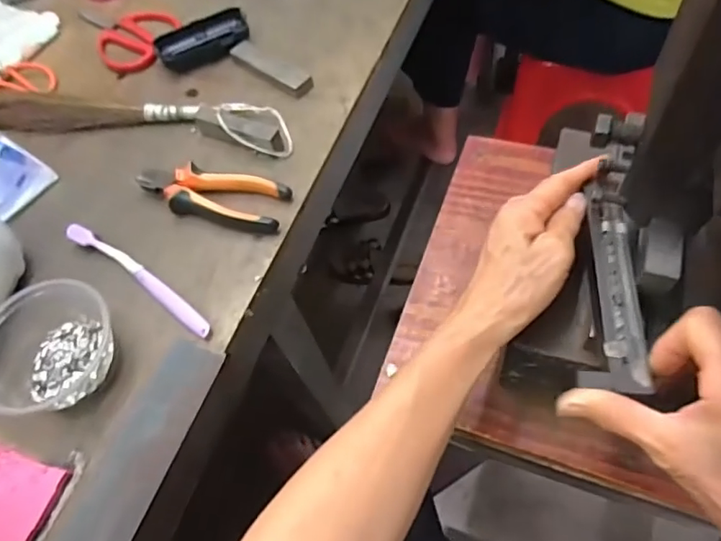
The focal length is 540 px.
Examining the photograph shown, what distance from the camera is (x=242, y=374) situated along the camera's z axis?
18.78 inches

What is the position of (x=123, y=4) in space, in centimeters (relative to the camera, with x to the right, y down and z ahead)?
(-31.7, -35.6, 72.0)

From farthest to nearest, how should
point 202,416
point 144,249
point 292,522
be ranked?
point 144,249 → point 202,416 → point 292,522

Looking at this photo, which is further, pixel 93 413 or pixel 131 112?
pixel 131 112

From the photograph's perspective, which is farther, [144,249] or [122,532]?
[144,249]

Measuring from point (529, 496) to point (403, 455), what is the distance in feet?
2.580

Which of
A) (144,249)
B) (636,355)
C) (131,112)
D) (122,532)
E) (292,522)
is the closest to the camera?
(292,522)

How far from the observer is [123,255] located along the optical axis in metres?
0.501

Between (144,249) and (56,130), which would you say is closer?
(144,249)

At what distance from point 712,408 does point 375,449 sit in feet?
0.552

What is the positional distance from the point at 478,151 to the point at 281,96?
220 millimetres

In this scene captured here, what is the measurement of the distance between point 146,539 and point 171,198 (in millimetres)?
284

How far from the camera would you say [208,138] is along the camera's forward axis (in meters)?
0.566

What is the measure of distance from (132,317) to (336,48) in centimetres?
36.7

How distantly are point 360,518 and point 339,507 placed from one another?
1.2 cm

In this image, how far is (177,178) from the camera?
1.687 ft

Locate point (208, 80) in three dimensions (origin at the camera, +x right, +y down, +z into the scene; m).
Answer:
(-0.175, -0.219, 0.620)

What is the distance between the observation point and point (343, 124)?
556 millimetres

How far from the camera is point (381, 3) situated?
645 millimetres

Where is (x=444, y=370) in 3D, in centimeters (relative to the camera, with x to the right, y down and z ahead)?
(4.9, 5.9, 31.4)

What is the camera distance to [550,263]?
1.065ft

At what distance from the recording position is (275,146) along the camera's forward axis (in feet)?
1.770

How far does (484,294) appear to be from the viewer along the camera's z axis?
330mm
